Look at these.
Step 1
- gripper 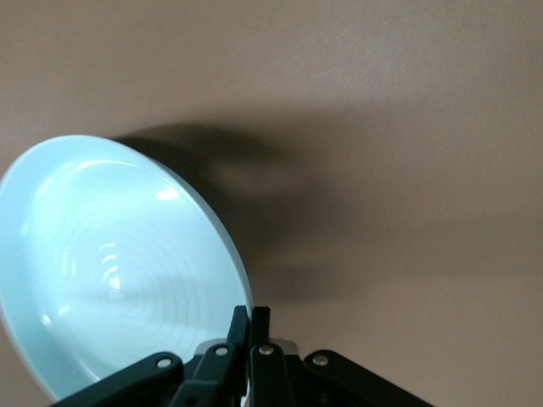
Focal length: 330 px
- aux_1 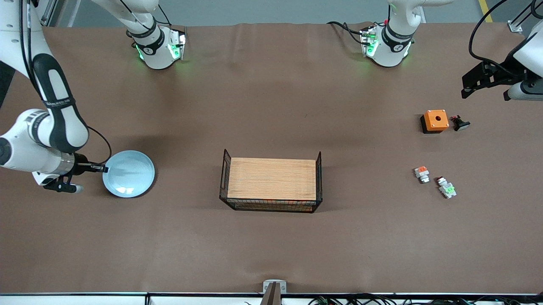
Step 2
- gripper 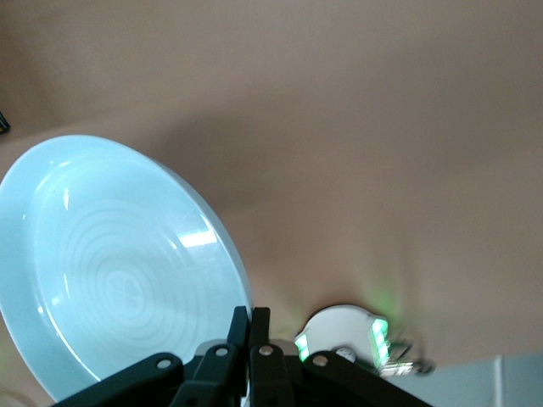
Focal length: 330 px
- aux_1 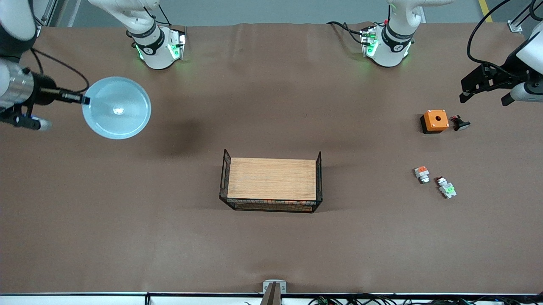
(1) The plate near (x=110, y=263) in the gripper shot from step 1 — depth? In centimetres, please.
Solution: 17.4cm.
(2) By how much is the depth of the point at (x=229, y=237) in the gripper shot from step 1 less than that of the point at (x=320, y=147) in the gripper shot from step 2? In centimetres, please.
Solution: 35.3cm.
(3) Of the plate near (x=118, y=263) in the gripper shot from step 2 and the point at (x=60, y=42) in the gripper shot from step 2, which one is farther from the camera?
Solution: The point at (x=60, y=42) in the gripper shot from step 2.
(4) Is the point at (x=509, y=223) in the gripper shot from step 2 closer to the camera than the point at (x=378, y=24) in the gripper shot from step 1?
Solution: Nope.
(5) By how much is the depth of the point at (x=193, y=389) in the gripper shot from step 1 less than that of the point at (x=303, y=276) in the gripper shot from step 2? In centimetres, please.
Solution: 52.7cm.
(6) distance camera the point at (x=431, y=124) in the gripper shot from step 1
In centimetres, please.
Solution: 17.8cm.
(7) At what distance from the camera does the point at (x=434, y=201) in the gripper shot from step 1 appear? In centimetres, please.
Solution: 19.0cm.
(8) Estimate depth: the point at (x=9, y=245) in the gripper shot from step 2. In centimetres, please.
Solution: 19.2cm.
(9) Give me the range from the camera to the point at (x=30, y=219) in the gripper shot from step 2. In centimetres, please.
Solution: 19.2cm.
